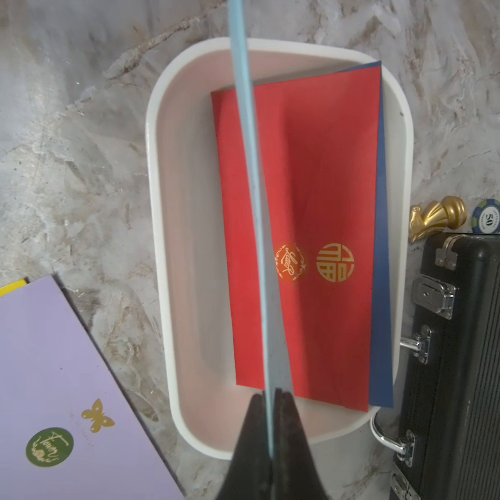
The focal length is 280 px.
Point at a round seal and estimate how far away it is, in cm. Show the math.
Location: (49, 446)
Edges: (43, 430), (56, 464)
Size in pixels = sqrt((56 - 43)^2 + (464 - 430)^2) = 36 px
Actual size: about 3.0 cm
Depth = focal length * actual size / size in pixels = 280 * 3.0 / 36 = 23.3 cm
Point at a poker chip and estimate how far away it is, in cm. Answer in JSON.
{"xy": [488, 212], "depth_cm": 28.9}
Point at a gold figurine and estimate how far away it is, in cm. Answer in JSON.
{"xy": [443, 214], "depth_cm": 25.5}
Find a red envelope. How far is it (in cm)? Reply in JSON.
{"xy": [318, 113], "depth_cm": 16.6}
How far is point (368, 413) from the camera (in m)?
0.211
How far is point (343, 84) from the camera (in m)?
0.159
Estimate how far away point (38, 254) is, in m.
0.201
